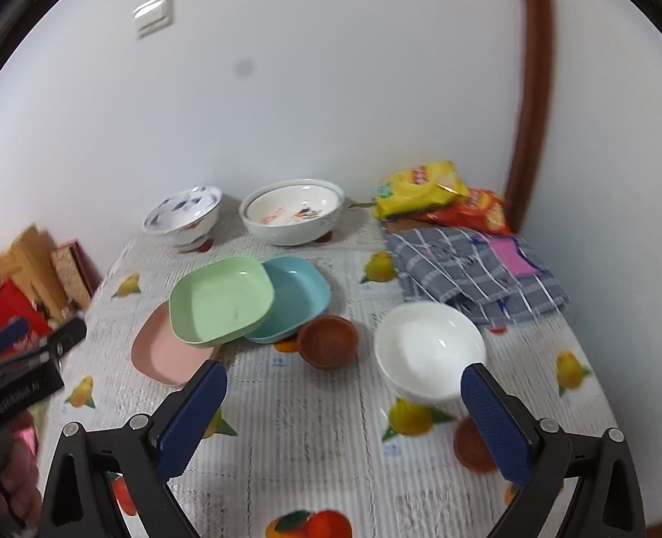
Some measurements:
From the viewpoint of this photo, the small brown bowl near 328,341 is 33.4 cm away.
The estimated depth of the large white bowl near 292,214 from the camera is 57.5 cm.
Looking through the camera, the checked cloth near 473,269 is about 39.7 cm away.
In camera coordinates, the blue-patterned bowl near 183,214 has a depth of 57.3 cm.
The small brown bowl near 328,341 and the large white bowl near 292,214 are 32.3 cm apart.
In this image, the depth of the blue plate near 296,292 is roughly 41.0 cm.
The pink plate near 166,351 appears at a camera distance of 34.1 cm.
